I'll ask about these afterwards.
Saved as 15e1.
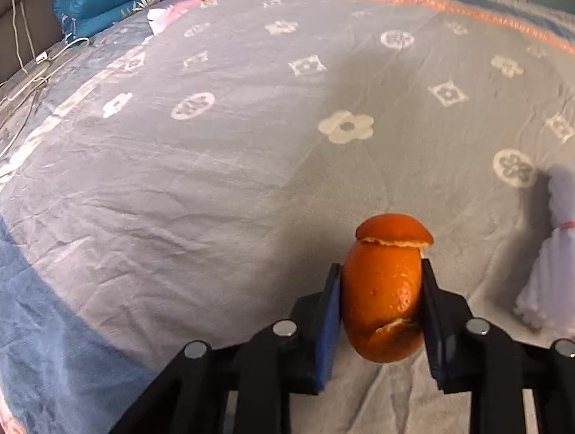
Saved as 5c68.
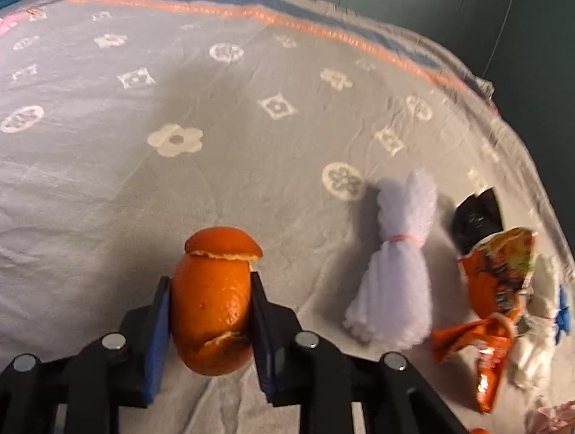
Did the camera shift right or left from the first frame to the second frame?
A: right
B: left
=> A
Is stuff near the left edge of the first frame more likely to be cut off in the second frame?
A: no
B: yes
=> B
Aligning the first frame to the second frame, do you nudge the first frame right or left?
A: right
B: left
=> B
